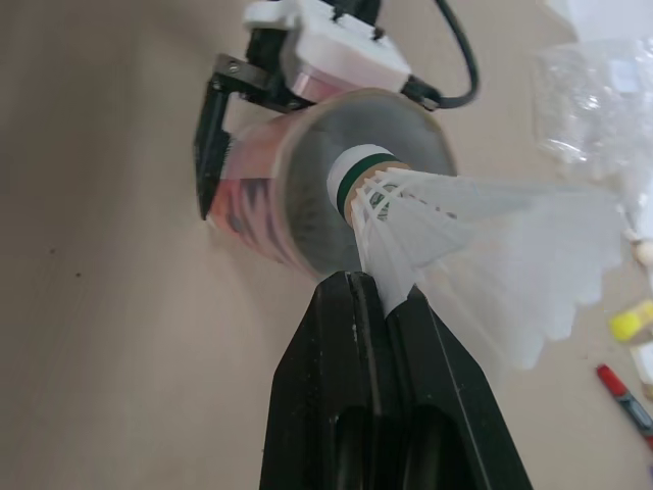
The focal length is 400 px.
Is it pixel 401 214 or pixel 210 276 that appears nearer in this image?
pixel 401 214

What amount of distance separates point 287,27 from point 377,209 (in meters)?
0.10

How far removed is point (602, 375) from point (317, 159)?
0.48m

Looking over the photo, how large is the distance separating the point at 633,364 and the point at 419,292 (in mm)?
587

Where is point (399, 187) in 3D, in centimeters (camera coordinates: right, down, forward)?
(1.8, -1.5, 10.0)

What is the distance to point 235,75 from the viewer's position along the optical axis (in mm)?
167

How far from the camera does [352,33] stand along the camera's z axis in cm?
15.7

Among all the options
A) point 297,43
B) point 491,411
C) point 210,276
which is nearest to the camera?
point 491,411

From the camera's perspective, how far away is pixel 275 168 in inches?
5.23

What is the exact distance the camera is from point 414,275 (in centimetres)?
7.7

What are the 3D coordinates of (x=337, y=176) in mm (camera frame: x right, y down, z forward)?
(3, -23, 133)

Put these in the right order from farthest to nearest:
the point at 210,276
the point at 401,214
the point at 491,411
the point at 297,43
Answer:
the point at 210,276, the point at 297,43, the point at 401,214, the point at 491,411

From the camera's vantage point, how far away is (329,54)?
5.78 inches

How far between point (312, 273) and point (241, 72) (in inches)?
3.76

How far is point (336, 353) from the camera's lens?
6.2cm

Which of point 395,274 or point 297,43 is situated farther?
point 297,43

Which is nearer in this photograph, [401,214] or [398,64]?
[401,214]

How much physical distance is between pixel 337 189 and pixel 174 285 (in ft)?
0.46

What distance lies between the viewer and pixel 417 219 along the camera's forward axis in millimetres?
85

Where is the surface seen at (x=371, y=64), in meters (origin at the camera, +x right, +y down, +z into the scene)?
(0.017, -0.070, 0.154)

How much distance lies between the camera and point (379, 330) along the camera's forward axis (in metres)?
0.07

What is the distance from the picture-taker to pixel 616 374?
47.8 cm

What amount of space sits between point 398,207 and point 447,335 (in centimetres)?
3.5
